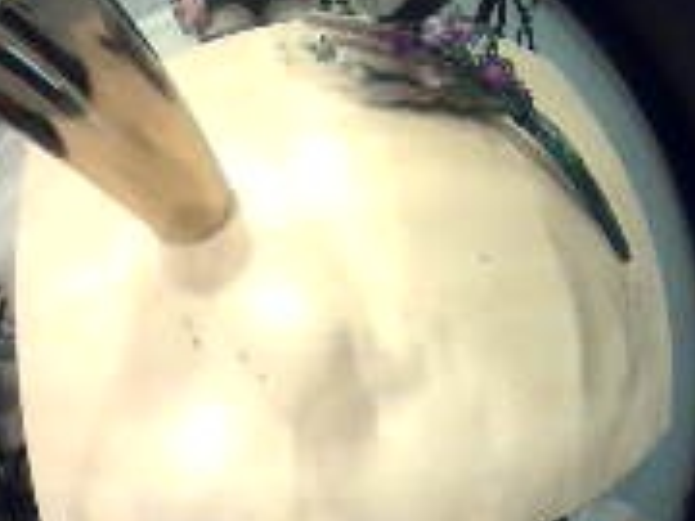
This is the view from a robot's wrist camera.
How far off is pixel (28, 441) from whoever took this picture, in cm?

roughly 16.4 centimetres

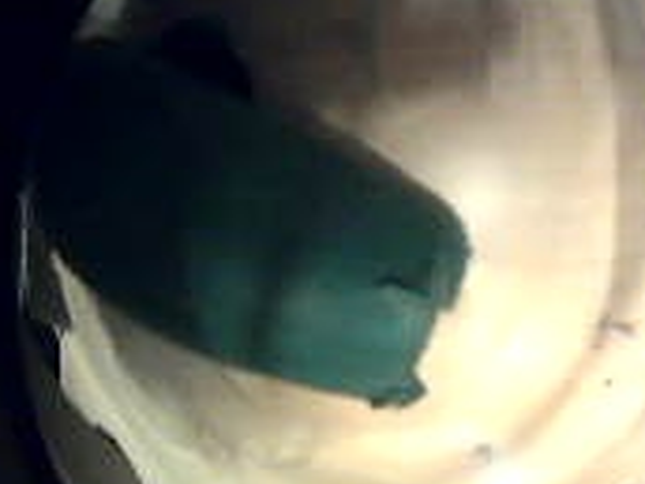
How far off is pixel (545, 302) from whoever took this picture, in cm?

roughly 4.4 centimetres

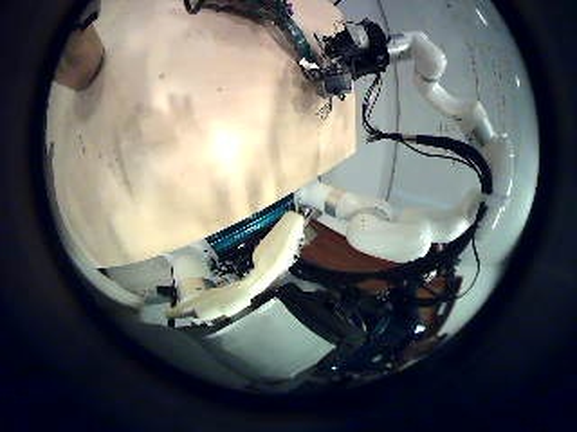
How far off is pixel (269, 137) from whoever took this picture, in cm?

roughly 33.6 centimetres

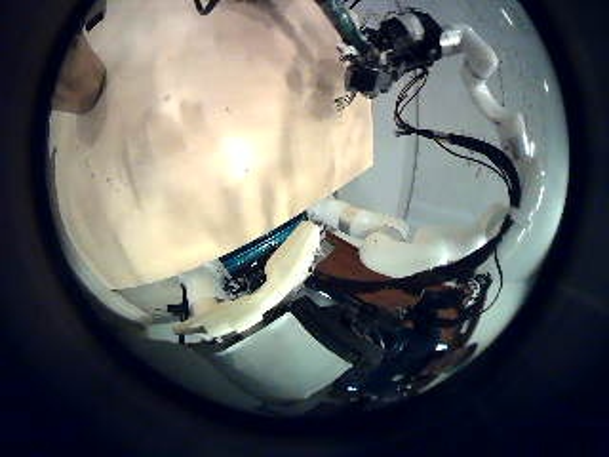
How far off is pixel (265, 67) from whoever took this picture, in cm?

roughly 28.8 centimetres

